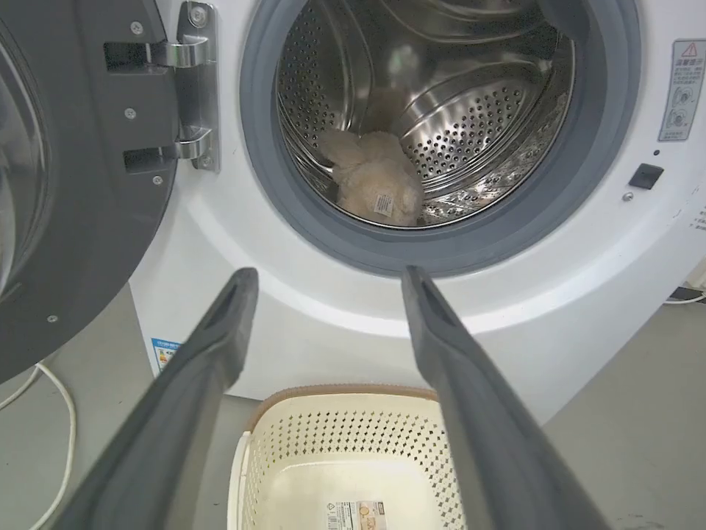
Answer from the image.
(1) Does the camera see point (593, 161) from a shorter distance than point (542, 258)? Return JSON.
Solution: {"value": true}
(2) How far is point (672, 336) from me, looking through this camera? In m, please. Return JSON.
Solution: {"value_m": 0.915}
(3) Estimate the camera's range to point (84, 54). In m, please. Return JSON.
Solution: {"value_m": 0.212}
(4) Compare the depth of point (603, 327) and point (444, 470); which is closer to the camera? Return JSON.
Solution: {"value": "point (603, 327)"}
(5) i need the depth for point (624, 104)
In m, please. Return JSON.
Solution: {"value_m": 0.289}
